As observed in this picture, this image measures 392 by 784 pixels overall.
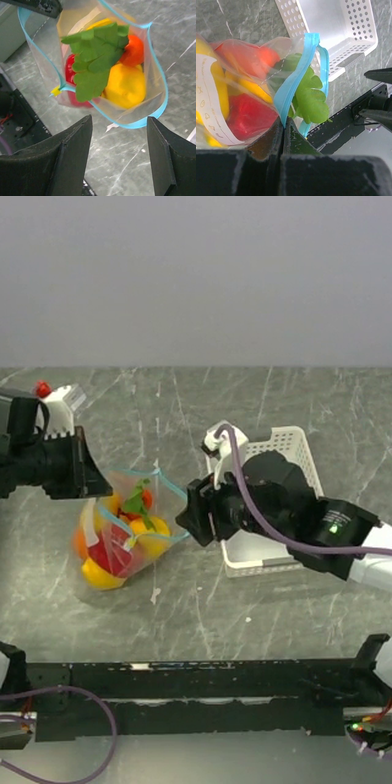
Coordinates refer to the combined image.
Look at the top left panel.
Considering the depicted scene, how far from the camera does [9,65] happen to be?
537mm

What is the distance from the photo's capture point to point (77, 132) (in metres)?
0.108

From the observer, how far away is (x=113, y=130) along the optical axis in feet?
1.263

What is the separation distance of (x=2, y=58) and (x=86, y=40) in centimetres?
43.1

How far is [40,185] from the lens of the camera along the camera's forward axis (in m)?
0.064

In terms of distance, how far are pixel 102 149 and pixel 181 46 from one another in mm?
285

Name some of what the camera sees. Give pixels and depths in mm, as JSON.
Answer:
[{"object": "yellow fruit", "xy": [125, 85], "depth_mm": 269}]

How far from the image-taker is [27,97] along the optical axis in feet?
1.610

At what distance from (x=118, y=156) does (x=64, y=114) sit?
160mm

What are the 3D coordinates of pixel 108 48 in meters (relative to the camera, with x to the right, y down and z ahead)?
(0.013, -0.057, 0.203)

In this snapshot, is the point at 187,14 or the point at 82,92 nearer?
the point at 82,92

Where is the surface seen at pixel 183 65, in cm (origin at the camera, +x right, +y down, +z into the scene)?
(18.3, -6.9, 35.7)

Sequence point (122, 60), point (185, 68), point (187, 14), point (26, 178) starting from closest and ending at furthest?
point (26, 178)
point (122, 60)
point (185, 68)
point (187, 14)

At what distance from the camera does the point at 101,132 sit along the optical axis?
1.293ft

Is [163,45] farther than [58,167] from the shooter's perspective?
Yes

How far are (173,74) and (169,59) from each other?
0.036 metres

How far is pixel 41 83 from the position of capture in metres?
0.483

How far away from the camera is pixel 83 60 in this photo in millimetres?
188
